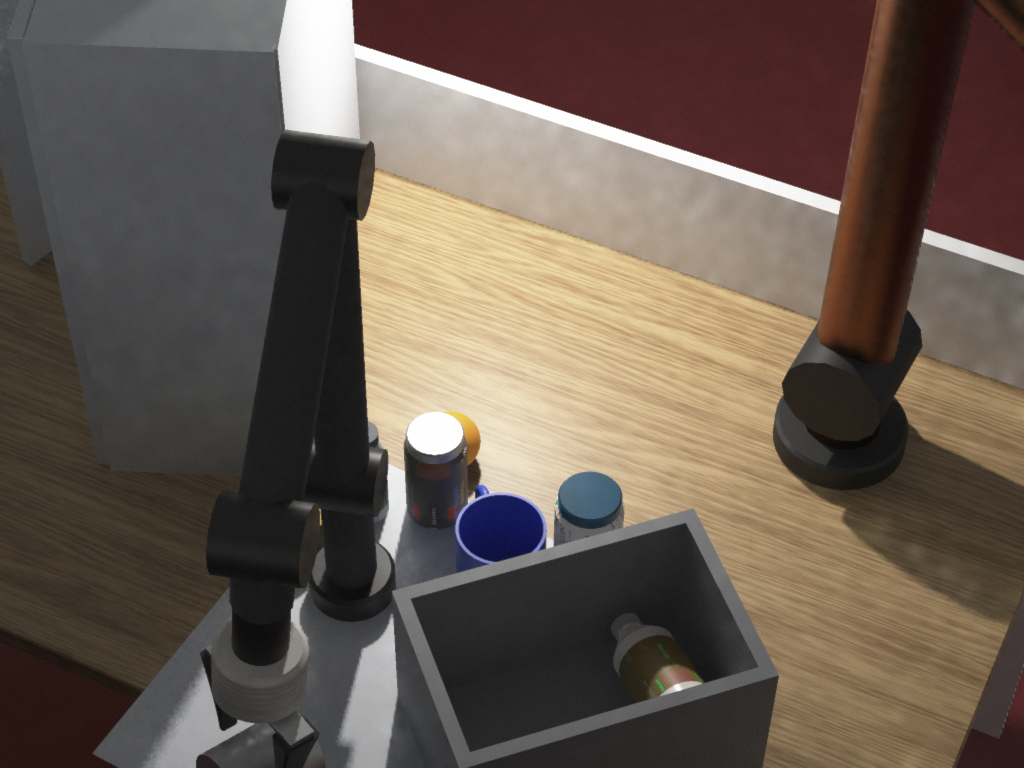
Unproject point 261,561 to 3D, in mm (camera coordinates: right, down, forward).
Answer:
(-188, 133, 1622)

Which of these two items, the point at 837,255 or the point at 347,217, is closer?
the point at 347,217

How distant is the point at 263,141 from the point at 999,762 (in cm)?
142.9

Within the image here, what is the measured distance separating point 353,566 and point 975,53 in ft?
6.736

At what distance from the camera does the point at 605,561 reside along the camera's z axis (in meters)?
2.047

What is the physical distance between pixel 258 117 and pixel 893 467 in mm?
803

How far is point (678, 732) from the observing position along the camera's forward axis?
194.6 cm

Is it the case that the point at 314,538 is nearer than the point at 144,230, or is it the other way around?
the point at 314,538

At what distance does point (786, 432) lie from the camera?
7.542 ft

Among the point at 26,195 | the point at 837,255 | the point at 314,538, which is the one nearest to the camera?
the point at 314,538

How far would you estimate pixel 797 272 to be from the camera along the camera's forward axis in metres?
2.420

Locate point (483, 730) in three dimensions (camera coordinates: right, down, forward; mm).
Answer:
(-27, 334, 2086)

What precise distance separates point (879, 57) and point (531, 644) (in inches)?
25.70

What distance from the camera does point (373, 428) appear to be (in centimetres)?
218.2

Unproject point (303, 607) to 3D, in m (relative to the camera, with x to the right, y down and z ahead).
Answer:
(-0.210, 0.226, 2.184)

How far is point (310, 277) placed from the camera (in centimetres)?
171.7

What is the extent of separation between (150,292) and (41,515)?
0.316m

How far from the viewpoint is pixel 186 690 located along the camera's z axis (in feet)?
6.947

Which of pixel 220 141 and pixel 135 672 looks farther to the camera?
pixel 135 672

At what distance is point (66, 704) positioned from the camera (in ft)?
9.438

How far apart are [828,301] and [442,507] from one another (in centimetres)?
44.4

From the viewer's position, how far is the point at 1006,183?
3559 mm

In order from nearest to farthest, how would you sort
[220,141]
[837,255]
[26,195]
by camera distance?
[220,141] → [837,255] → [26,195]
